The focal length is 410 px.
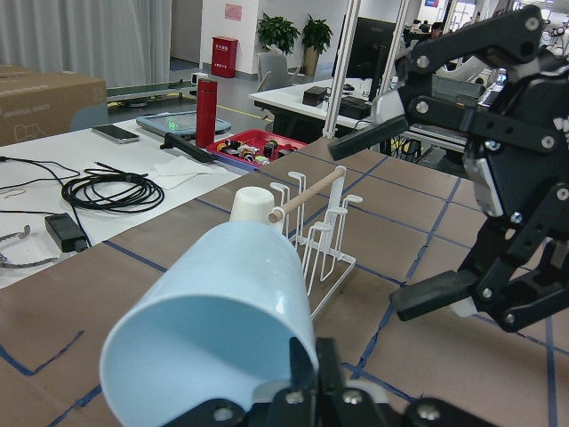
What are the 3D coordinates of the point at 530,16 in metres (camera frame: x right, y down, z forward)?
(0.105, -0.086, 0.177)

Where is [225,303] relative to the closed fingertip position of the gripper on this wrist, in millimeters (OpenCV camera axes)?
(-40, -17, 26)

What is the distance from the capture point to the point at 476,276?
0.693 feet

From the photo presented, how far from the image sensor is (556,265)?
0.209 m

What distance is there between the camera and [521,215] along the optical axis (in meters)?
0.198

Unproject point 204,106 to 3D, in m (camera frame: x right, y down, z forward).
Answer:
(-0.267, -0.353, 1.335)

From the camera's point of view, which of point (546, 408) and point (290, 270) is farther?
point (546, 408)

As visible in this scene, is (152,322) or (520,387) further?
(520,387)

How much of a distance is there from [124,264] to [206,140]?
79.1cm

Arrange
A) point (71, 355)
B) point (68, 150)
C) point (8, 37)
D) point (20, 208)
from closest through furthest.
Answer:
point (71, 355) < point (20, 208) < point (68, 150) < point (8, 37)

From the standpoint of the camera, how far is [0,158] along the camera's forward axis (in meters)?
1.101

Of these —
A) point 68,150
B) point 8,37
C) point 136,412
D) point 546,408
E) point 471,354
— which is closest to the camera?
point 136,412

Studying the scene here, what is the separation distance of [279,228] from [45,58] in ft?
12.253

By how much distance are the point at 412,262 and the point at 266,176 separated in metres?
0.448

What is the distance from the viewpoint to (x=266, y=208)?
1.942ft

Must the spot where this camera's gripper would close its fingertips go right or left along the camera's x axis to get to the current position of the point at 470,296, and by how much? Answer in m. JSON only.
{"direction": "right", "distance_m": 0.081}

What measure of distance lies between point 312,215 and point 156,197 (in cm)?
40.9

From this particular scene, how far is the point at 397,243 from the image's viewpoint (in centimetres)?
87.2

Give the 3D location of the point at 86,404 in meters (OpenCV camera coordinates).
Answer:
(-0.218, 0.206, 0.449)

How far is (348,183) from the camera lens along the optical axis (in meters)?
1.124

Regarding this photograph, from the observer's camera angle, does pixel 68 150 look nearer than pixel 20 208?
No

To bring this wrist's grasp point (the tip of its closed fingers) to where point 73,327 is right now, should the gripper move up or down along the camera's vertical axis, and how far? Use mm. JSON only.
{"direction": "down", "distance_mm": 90}

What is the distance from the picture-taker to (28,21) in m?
3.208

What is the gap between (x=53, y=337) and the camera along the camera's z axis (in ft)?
1.708

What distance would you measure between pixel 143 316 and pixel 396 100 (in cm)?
14.0

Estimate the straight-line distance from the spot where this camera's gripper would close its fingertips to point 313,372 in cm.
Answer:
3.2

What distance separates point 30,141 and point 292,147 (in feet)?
2.720
